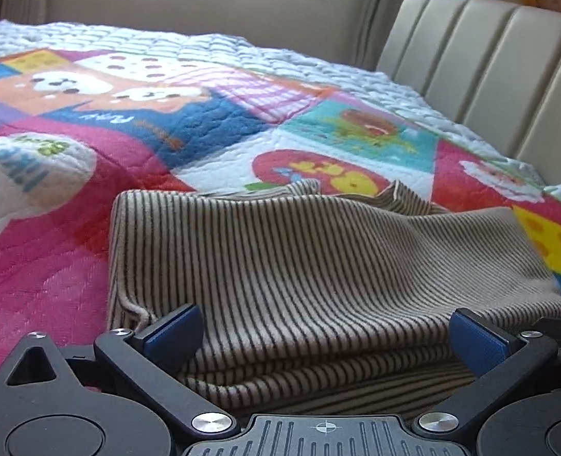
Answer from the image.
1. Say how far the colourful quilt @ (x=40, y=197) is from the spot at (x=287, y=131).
29.7 cm
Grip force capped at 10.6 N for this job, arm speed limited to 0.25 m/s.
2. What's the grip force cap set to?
The grip force cap is 10.6 N.
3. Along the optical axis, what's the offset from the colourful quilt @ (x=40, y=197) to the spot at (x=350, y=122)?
31.5 cm
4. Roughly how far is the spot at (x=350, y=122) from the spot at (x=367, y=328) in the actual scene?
42.1 cm
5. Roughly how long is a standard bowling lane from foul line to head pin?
about 18 m (60 ft)
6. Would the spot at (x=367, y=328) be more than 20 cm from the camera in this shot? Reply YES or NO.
NO
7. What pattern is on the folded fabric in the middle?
thin dark and light stripes
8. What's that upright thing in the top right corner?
It's a light-coloured padded headboard with vertical channels.
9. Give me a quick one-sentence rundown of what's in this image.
A robot gripper is reaching toward a folded striped cloth lying on a bed with a bright, patterned cover and a padded headboard.
